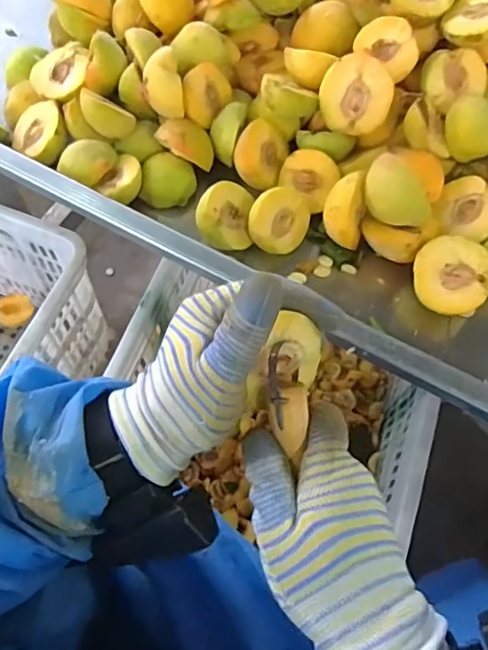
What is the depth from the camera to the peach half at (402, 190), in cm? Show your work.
Opposite edges: (396, 154), (396, 227)
Physical size across the line of sight ≈ 6.3 cm
Size in pixels = 227 - 154 = 73 px
Focal length ≈ 540 px
Depth = focal length · physical size / size in pixels = 540 · 6.3 / 73 = 46.6 cm
